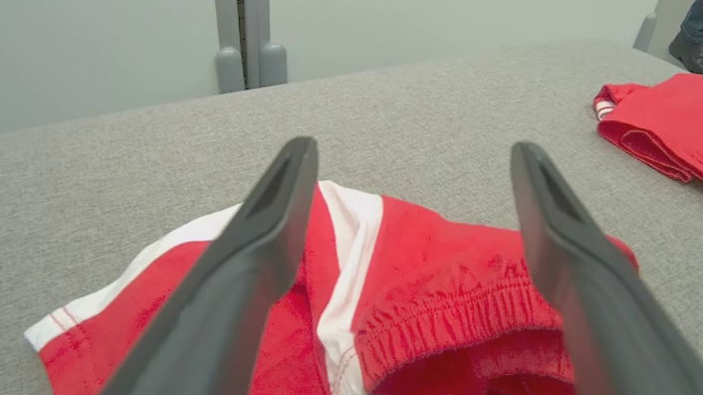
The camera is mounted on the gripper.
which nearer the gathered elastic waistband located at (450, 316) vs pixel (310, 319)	gathered elastic waistband located at (450, 316)
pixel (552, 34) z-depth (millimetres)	1030
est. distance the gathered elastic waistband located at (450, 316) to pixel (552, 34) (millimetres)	1036
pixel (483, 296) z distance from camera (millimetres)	175
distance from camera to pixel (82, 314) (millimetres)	226
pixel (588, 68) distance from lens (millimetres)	512
